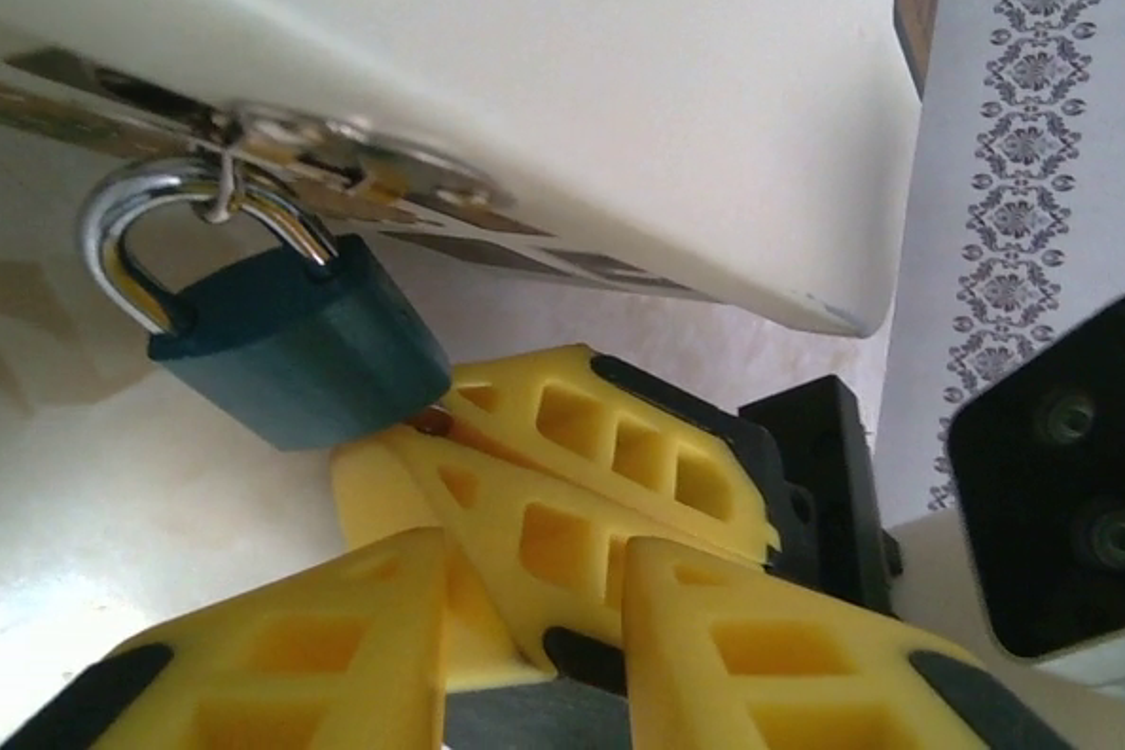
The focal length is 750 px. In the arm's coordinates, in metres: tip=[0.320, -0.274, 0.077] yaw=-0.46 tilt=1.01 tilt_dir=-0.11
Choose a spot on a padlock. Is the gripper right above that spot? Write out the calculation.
Padlock: at (300, 351)
Spot straight below the gripper: (535, 572)
Error right in the picture ≈ -0.026 m
Error up in the picture ≈ 0.032 m
Picture right, in the arm's axes = (cos(yaw), sin(yaw)) = (cos(-0.46), sin(-0.46)) = (0.896, -0.444)
Picture up, in the arm's axes = (-sin(yaw), cos(yaw)) = (0.444, 0.896)
Move = error right · picture right + error up · picture up = -0.026 · (0.896, -0.444) + 0.032 · (0.444, 0.896) = (-0.009, 0.040) m
New position = tip + move = (0.320, -0.274) + (-0.009, 0.040) = (0.311, -0.234) m
Length of the move = √((-0.009)² + 0.040²) = 0.041 m
Lined up (within 0.02 m)? 0.041 ≥ 0.02, so no
